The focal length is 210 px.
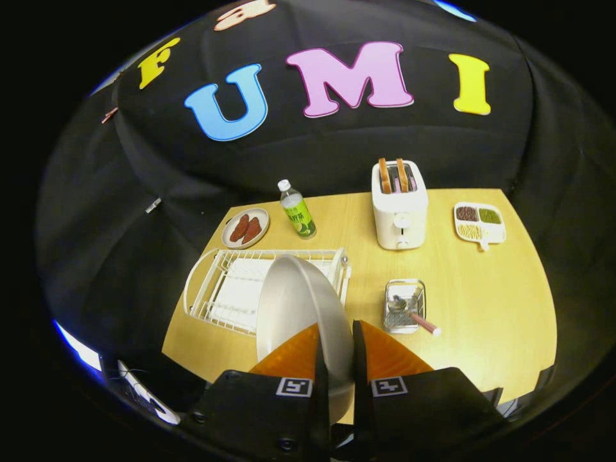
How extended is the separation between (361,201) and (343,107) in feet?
1.166

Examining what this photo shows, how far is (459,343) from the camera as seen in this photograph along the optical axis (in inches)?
10.27

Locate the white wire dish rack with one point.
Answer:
(229, 289)

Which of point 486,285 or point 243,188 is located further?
point 243,188

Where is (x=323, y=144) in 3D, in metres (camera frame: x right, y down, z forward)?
(0.040, -0.331, 0.645)

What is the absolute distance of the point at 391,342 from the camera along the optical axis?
0.316 feet

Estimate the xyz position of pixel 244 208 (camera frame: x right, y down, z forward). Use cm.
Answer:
(-27.5, -11.2, 86.9)

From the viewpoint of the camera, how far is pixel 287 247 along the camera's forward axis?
0.618 meters

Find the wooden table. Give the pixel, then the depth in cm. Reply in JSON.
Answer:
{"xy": [493, 301], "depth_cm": 28.5}

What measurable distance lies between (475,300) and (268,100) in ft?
2.731

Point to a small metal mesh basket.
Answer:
(401,323)

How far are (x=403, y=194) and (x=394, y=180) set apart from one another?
0.066 metres

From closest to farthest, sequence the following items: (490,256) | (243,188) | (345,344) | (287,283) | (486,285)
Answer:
(345,344), (287,283), (486,285), (490,256), (243,188)

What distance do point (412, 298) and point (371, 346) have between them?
1.006 feet

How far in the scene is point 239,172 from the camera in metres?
0.789

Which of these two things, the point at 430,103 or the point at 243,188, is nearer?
the point at 430,103

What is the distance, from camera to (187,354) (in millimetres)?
454

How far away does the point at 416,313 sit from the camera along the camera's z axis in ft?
1.041

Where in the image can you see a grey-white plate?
[296,308]

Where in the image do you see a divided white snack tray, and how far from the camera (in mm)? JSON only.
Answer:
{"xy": [479, 223], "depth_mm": 418}

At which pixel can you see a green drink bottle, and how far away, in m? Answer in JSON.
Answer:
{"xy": [297, 210], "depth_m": 0.533}

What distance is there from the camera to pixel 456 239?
433 millimetres

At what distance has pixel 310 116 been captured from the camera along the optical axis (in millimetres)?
572
